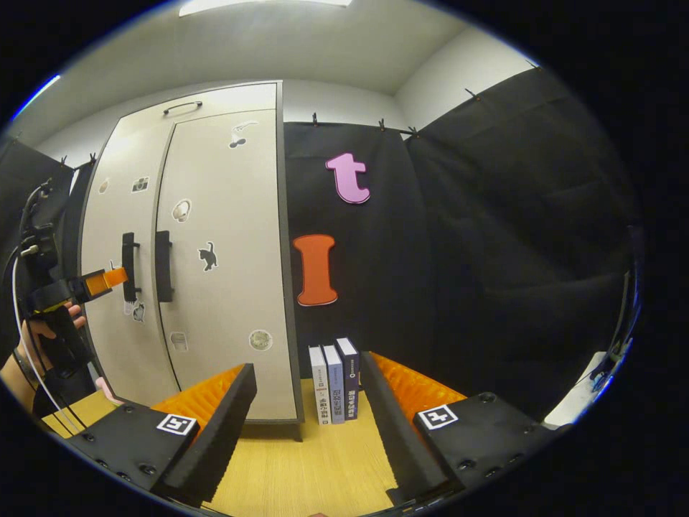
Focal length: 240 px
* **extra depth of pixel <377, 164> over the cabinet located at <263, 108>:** 65.1 centimeters
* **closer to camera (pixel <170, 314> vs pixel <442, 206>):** Pixel <170, 314>
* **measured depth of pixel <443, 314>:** 95.6 centimeters
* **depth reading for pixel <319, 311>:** 89.3 centimeters
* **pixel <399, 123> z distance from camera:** 170.2 centimeters
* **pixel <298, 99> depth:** 145.1 centimeters
